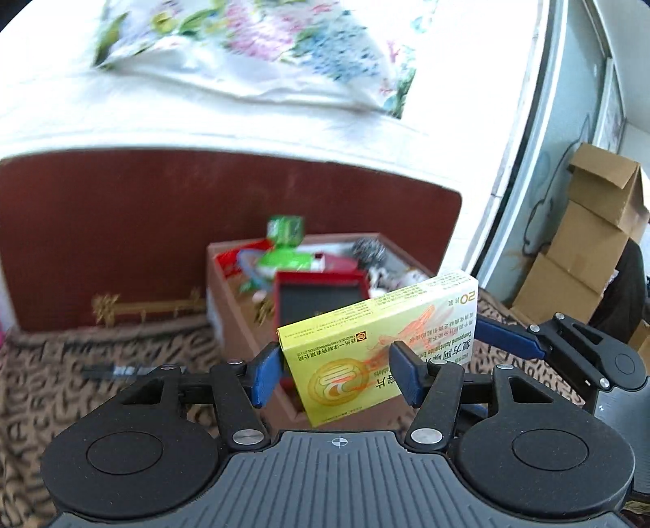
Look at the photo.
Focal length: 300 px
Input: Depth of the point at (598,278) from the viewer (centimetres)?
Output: Approx. 89cm.
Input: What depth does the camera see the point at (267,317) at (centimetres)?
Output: Approx. 32cm.
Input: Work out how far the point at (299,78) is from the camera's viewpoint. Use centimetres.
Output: Approx. 34cm.
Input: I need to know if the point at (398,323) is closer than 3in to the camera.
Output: No.
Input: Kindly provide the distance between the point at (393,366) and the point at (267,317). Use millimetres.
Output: Approx. 208mm.
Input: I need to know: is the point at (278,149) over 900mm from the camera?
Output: No.
